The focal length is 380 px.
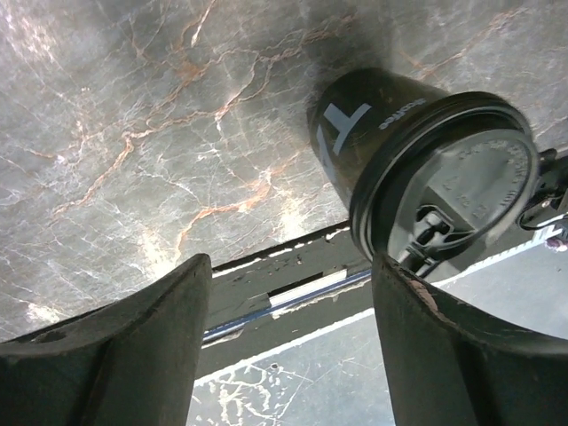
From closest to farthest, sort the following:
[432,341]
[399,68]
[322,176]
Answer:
[432,341]
[399,68]
[322,176]

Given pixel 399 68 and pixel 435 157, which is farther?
pixel 399 68

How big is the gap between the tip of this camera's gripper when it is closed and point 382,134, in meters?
0.06

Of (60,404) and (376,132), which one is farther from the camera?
(376,132)

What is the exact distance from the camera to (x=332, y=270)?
1.053 feet

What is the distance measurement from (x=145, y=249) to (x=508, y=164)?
8.12 inches

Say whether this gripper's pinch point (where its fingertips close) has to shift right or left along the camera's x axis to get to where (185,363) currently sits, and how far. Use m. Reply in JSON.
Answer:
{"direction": "left", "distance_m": 0.032}

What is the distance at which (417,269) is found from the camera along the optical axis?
0.17 m

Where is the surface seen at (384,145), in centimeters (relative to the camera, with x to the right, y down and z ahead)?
(3.9, -2.6, 14.7)

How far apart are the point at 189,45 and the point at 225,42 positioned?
0.02 metres

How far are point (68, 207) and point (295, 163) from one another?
132 millimetres

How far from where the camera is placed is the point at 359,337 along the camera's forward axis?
0.40 metres

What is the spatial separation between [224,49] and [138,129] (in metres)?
0.06

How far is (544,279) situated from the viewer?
18.79 inches

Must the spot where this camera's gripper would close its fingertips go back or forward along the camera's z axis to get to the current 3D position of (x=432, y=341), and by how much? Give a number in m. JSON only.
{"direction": "back", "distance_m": 0.065}

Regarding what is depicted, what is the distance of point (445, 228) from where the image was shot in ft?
0.56

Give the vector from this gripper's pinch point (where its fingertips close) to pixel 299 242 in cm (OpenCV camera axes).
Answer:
(1.0, 0.3, 14.1)

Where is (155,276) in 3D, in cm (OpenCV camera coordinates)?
(-8.7, 4.3, 26.2)

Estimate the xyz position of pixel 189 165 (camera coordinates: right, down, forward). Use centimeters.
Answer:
(-5.4, -2.7, 22.2)

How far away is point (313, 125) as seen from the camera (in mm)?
222

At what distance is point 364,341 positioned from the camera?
1.334 ft

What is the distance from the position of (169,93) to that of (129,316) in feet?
0.45

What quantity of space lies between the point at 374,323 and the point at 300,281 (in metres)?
0.12

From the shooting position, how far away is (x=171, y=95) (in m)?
0.20

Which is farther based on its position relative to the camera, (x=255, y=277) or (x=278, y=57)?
(x=255, y=277)

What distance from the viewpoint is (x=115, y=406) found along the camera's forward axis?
0.07 meters

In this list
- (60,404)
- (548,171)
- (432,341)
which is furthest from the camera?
(548,171)
